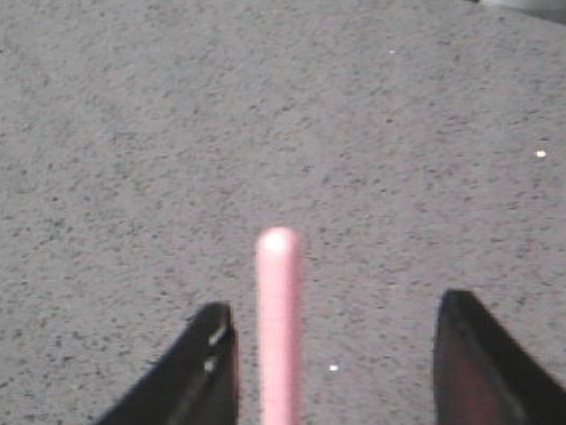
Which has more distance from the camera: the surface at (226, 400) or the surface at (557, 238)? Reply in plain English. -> Looks like the surface at (557, 238).
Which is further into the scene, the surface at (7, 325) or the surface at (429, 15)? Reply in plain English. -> The surface at (429, 15) is the farther one.
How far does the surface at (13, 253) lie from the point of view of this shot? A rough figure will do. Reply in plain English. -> 17 in, roughly.
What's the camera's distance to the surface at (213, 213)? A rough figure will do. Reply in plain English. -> Estimated at 16 in.
